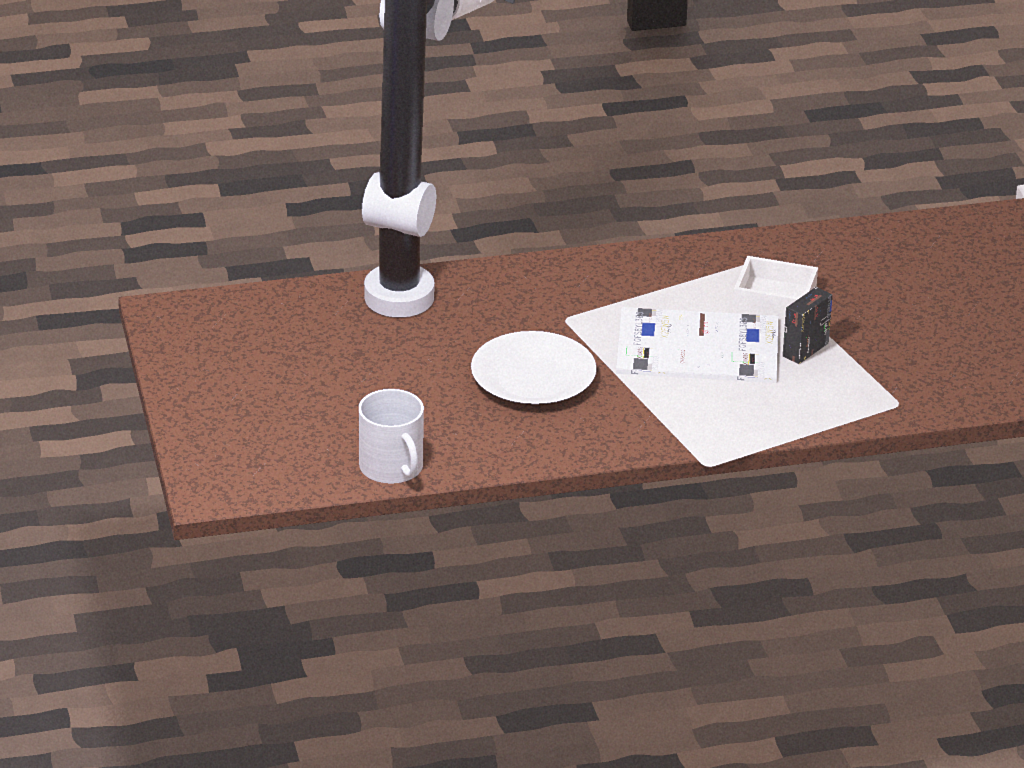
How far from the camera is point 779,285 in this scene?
5.570m

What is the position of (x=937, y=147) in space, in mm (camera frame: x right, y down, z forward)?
(843, -468, 7334)

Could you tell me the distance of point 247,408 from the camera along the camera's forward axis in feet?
17.379

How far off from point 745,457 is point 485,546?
1.119m

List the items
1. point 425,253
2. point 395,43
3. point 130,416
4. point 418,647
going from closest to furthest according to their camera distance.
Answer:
point 395,43 < point 418,647 < point 130,416 < point 425,253

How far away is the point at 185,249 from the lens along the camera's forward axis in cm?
699.1

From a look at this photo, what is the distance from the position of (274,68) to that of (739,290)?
225.1 cm

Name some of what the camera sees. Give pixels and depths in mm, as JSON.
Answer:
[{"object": "plate", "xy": [533, 367], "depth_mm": 5385}, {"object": "tray", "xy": [772, 285], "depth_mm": 5570}]

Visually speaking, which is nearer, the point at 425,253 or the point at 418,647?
the point at 418,647

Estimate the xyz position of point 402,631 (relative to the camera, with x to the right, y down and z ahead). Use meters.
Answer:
(-0.180, 0.406, 6.082)

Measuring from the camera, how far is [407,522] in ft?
20.734

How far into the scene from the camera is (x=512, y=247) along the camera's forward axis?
23.019 feet

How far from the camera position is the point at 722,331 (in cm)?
545.8

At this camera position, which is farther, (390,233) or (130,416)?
(130,416)

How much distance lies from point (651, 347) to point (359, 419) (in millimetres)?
514

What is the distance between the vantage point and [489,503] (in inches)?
250.67

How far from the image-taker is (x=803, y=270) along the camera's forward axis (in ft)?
18.233

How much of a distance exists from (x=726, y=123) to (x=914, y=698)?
1.772 m
